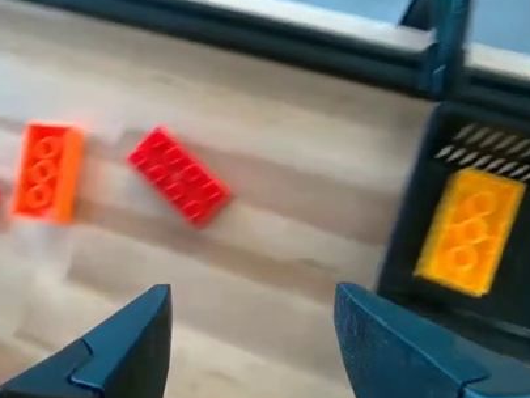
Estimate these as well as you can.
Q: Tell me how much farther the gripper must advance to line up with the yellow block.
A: 0.129 metres
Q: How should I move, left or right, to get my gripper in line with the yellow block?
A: right
